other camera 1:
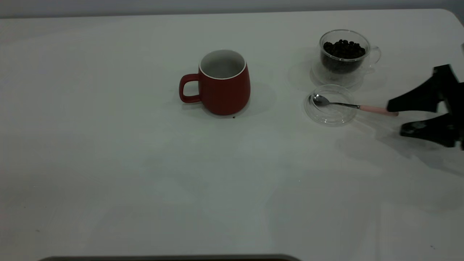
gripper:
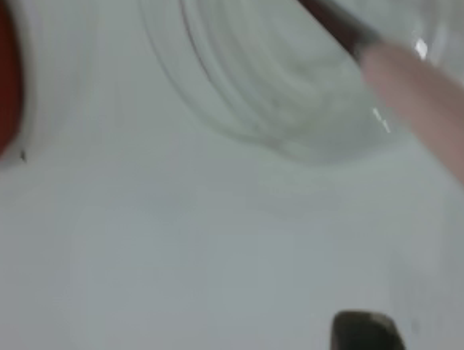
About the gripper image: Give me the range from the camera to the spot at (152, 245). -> Approximately 299 millimeters.
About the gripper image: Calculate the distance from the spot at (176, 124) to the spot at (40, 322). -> Approximately 136 millimeters.
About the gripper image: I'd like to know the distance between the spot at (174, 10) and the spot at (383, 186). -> Approximately 81 millimeters.
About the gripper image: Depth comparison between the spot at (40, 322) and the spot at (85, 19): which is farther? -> The spot at (40, 322).
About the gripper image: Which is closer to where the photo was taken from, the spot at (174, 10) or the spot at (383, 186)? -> The spot at (383, 186).
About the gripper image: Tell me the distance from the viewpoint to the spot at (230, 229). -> Approximately 266 millimeters.
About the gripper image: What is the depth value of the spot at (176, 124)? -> Approximately 273 millimeters.
